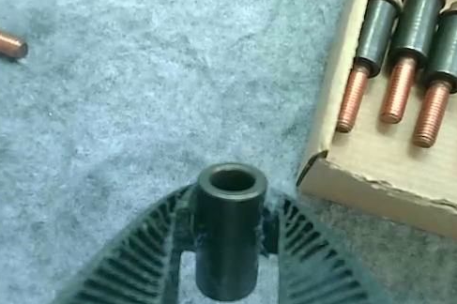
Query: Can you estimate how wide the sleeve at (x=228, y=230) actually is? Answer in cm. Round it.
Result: approx. 2 cm
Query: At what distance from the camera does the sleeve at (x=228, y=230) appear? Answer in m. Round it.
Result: approx. 0.11 m
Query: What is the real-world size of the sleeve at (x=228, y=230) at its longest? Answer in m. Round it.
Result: approx. 0.04 m
